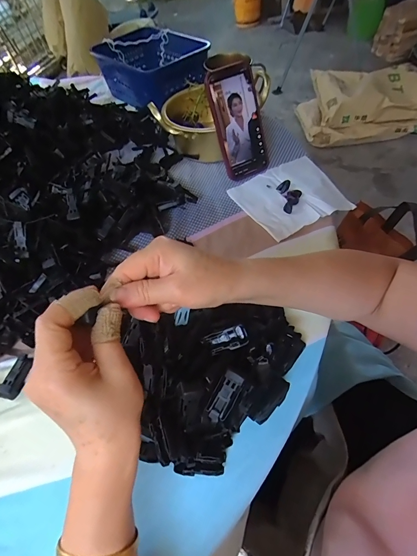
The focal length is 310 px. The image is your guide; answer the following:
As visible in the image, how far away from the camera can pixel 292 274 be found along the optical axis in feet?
0.95

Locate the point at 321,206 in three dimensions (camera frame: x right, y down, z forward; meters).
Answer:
(0.171, -0.108, 0.467)

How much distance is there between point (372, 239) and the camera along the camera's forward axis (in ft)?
2.49

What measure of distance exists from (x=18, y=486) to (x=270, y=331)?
287 mm

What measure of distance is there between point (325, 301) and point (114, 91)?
0.74m

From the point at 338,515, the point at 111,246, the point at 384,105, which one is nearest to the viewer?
the point at 338,515

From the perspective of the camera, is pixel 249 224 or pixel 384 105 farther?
pixel 384 105

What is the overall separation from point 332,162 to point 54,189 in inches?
72.14

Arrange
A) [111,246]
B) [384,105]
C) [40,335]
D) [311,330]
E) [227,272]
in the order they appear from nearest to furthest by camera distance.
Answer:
[40,335]
[227,272]
[311,330]
[111,246]
[384,105]

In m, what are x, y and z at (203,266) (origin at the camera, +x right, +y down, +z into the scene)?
(-0.004, -0.009, 0.242)

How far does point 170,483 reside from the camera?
0.29m

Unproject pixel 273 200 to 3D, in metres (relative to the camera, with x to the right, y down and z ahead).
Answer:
(0.102, -0.122, 0.484)

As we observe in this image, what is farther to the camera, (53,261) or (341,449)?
(341,449)

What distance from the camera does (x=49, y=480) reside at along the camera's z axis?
0.29 meters

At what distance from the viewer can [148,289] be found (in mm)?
238

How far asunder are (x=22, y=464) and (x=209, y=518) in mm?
189

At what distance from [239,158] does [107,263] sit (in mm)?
276

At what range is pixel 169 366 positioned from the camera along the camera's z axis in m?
0.30

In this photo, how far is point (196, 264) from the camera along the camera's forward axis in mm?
240

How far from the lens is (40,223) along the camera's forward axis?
1.303ft

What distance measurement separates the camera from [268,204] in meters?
0.48

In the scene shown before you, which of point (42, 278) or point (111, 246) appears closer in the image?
point (42, 278)

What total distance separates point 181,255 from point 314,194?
33.1 cm
